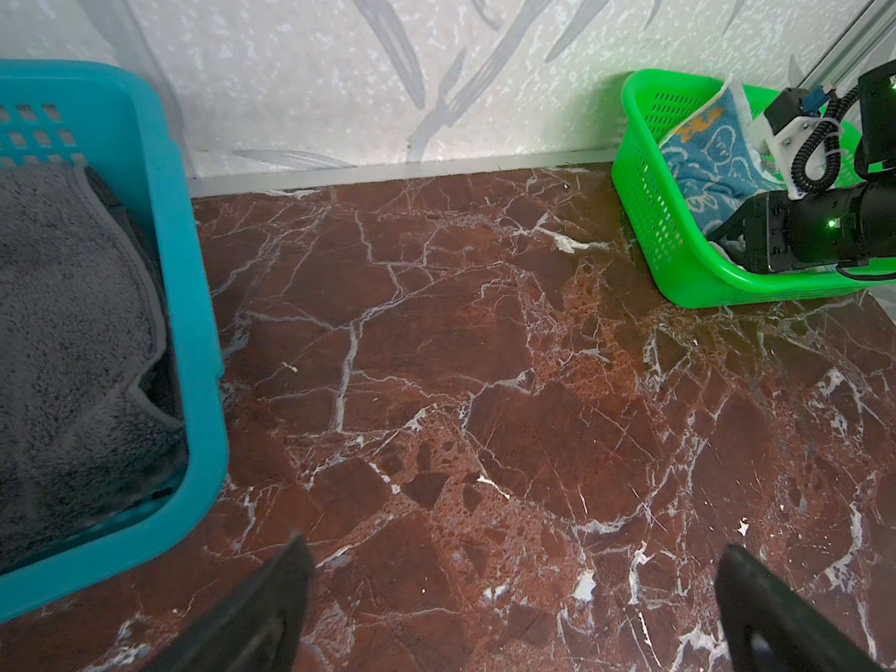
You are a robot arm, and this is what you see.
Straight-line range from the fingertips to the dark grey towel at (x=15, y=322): three hundred four millimetres.
